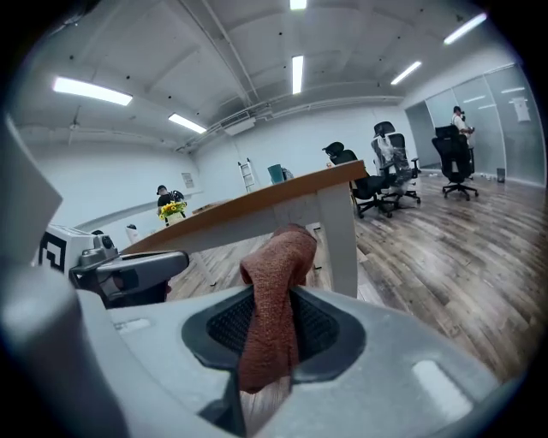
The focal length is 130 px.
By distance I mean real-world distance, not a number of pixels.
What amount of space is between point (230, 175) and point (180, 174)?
5.460 feet

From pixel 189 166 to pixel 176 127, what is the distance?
1.479 m

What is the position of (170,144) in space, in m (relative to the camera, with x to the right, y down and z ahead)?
(-3.133, -2.293, 2.873)

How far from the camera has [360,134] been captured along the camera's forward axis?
323.0cm

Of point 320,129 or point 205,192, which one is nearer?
point 320,129

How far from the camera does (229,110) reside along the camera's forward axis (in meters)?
3.035

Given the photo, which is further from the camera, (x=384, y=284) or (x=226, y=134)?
(x=226, y=134)

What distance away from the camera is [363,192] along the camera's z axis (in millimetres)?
1405

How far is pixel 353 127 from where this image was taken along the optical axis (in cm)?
321.2

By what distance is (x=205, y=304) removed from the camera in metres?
0.063

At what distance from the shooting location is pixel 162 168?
2.788 m

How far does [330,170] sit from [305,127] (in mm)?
4402

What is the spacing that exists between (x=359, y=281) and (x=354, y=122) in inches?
186.40

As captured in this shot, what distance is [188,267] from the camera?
73.53 inches

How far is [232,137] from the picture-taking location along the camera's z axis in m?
3.751

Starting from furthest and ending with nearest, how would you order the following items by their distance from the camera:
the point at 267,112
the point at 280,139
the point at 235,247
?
the point at 280,139 → the point at 267,112 → the point at 235,247

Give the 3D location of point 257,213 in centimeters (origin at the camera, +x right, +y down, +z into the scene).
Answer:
(-2.7, -1.1, 18.4)

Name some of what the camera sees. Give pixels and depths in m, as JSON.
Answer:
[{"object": "table leg", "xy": [340, 240], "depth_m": 0.200}]
